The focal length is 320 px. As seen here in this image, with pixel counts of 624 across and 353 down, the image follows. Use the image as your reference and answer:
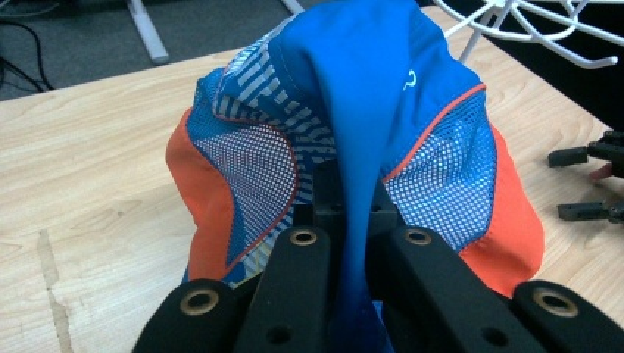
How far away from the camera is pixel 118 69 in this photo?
127.1 centimetres

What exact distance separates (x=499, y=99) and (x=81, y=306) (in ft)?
1.91

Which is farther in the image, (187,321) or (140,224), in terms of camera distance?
(140,224)

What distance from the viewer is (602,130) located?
496 mm

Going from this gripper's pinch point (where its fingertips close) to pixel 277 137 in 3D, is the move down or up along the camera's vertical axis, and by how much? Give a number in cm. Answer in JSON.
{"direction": "up", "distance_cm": 2.1}

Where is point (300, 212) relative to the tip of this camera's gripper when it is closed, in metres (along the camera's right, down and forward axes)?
(-0.014, 0.004, -0.016)

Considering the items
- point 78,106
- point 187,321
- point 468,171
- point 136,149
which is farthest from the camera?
point 78,106

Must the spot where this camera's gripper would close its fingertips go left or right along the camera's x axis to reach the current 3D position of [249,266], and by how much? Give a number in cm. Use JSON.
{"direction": "left", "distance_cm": 3.5}

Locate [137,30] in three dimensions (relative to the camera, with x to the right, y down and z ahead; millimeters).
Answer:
(-778, -657, 1422)

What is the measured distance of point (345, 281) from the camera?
0.260 ft

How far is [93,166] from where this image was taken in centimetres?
32.6

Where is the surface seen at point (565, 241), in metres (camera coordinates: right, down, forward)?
(0.289, 0.075, 0.357)

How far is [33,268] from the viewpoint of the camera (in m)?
0.26

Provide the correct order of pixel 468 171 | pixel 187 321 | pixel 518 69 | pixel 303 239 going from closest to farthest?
pixel 187 321 → pixel 303 239 → pixel 468 171 → pixel 518 69

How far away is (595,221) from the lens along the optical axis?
1.254 feet

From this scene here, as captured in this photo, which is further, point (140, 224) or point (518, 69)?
point (518, 69)

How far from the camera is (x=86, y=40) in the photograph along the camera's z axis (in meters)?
1.34

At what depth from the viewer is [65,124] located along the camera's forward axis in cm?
35.1

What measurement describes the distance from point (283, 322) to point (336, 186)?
1.97 inches

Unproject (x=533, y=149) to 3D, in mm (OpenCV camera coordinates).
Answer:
(311, -37, 440)

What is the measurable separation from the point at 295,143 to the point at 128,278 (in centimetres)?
23.7

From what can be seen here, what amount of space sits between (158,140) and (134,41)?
1.31 m

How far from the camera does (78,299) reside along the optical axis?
256 millimetres

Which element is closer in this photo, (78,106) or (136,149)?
(136,149)

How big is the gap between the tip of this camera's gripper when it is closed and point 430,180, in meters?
0.03

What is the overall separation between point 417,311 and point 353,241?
2.3 centimetres

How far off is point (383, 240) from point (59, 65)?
1.60 m
